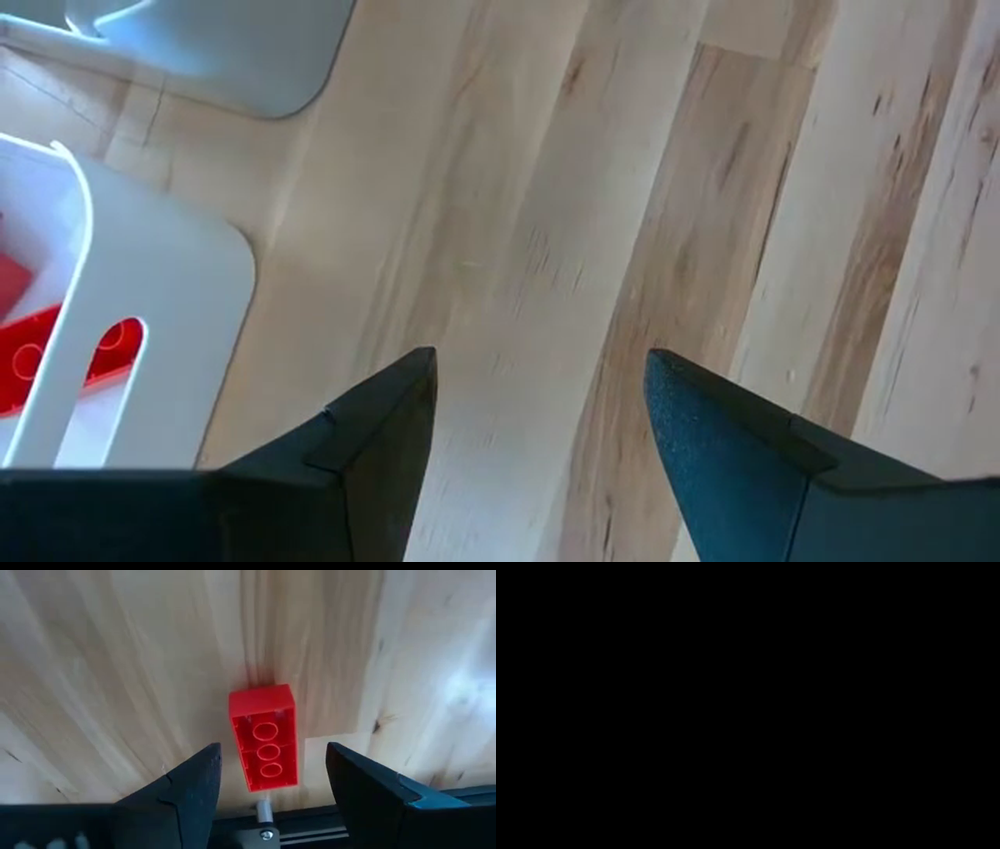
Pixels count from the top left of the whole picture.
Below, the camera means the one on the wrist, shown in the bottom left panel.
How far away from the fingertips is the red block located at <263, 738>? 1.9 cm
